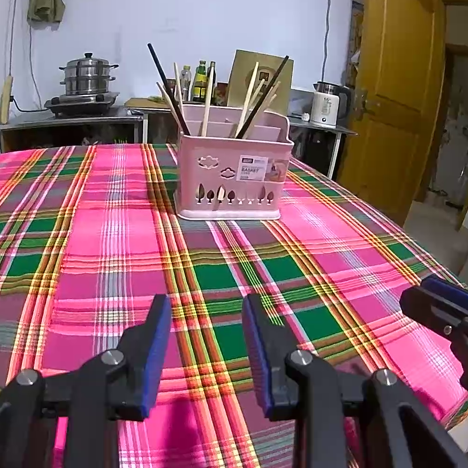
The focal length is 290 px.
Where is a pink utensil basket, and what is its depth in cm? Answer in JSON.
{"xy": [226, 177], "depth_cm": 36.1}
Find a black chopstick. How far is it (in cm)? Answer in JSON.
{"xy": [249, 120], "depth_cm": 34.5}
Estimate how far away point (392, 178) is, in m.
1.670
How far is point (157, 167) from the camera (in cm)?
55.6
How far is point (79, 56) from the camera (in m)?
1.370
